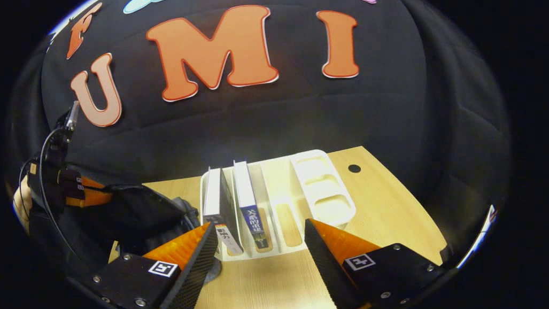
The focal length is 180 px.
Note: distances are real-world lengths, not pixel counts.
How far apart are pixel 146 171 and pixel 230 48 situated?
0.67 metres

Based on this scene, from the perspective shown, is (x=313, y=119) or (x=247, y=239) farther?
(x=313, y=119)

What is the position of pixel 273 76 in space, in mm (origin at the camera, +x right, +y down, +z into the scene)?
(4, -264, 468)

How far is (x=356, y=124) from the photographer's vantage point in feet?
2.22

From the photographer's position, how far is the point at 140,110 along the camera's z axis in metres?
0.43

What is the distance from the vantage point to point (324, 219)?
0.35 m

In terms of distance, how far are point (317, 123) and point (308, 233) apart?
1.833 feet

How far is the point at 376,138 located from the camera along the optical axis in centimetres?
75.4

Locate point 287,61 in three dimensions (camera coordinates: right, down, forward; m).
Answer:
(0.049, -0.314, 0.442)

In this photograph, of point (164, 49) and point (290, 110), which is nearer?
point (164, 49)

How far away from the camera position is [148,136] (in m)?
0.51

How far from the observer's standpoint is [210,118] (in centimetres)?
53.1

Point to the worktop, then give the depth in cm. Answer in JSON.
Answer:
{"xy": [391, 213], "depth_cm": 44.5}

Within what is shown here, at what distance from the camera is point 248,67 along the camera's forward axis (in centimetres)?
43.0

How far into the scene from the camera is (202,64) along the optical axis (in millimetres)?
390

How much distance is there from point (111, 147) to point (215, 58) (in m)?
0.60

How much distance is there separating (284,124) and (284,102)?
97 mm
